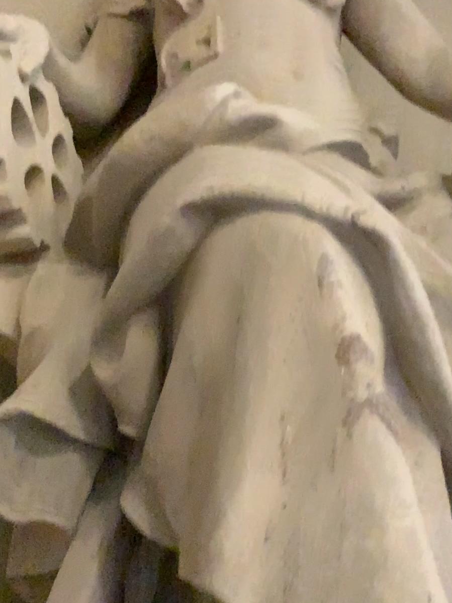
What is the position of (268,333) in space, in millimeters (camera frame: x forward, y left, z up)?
(1090, -57, -42)

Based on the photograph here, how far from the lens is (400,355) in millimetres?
1212

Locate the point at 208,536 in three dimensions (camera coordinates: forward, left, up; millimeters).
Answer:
(1038, 23, -299)

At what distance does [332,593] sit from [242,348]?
34 cm

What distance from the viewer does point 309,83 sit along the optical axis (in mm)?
2047

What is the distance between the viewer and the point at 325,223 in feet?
3.82

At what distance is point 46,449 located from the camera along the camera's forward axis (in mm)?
1521

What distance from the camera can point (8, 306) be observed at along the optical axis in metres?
1.77

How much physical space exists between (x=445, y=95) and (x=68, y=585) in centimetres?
152

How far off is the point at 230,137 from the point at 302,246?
1.65 feet

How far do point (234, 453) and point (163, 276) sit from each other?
0.37 meters

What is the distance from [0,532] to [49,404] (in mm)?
772

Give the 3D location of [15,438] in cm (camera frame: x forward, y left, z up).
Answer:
(149, 38, -25)

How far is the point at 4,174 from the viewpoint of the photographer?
1697 millimetres

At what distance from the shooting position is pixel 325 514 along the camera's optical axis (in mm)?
974

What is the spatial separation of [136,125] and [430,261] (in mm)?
619

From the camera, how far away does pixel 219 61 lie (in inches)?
82.1

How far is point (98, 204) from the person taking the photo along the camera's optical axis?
166cm
